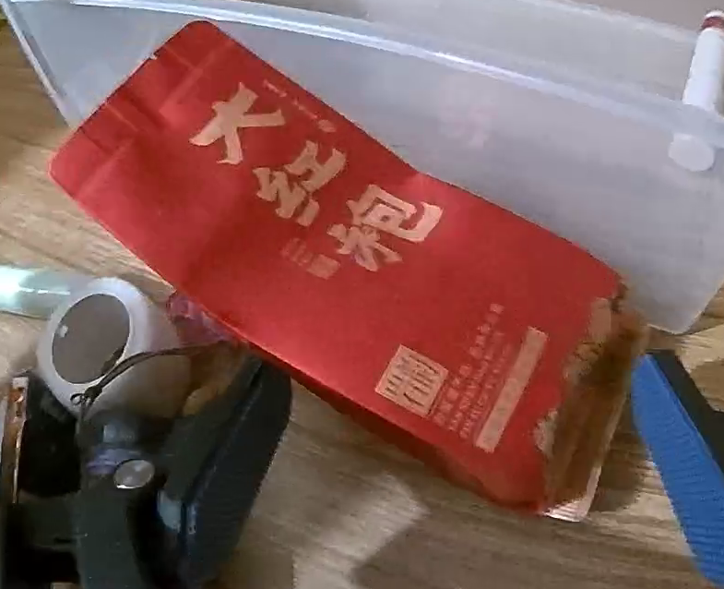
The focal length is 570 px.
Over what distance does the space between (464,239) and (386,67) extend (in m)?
0.040

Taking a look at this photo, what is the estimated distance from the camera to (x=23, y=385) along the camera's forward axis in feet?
0.426

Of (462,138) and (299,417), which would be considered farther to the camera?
(299,417)

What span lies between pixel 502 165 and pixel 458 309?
32mm

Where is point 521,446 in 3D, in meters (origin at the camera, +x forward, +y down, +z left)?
(0.105, 0.030, -0.030)

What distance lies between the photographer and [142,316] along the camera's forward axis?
138 mm

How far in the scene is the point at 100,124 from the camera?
0.114m

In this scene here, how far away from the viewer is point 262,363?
0.103 meters

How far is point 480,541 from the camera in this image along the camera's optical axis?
0.119 metres

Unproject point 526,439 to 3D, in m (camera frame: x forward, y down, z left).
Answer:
(0.106, 0.029, -0.031)

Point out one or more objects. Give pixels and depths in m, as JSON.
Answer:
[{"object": "red pouch", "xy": [359, 240], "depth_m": 0.119}]

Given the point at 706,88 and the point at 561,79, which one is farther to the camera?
the point at 706,88

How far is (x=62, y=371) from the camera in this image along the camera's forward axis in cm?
13.4

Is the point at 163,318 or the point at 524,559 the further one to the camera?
the point at 163,318

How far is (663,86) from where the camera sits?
0.182 meters

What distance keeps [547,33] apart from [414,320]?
16.1cm

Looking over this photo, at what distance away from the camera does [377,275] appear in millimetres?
116

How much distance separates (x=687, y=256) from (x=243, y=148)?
0.328ft
